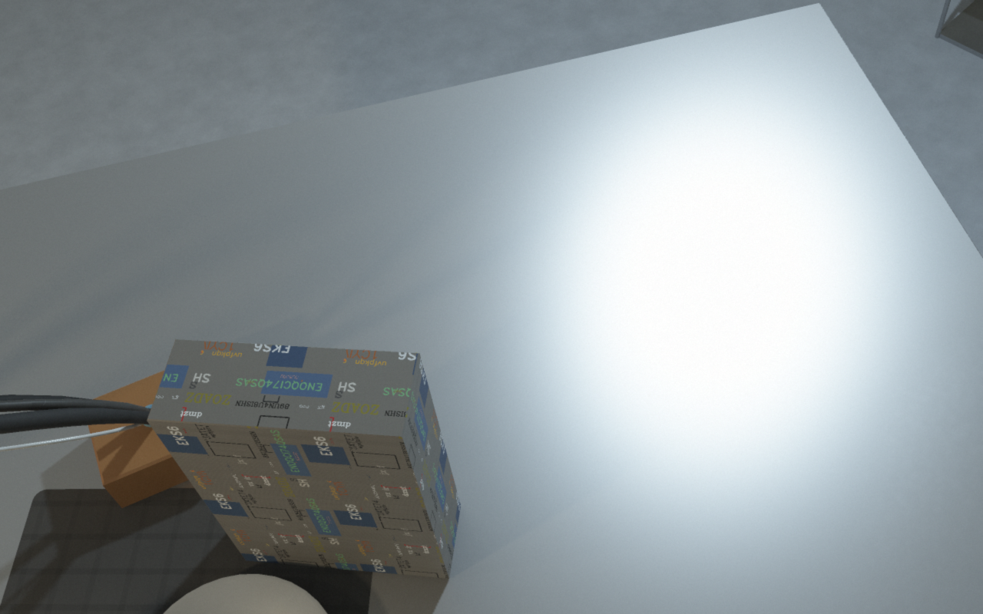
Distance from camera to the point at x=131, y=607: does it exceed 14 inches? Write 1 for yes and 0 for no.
1

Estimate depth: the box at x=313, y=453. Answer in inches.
about 27.2 inches

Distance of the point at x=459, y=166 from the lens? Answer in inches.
about 43.0 inches

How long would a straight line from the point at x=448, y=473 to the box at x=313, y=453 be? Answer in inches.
about 5.8 inches

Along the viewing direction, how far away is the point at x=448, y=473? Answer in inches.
about 32.0 inches

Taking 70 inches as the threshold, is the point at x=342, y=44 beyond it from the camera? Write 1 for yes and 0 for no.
1

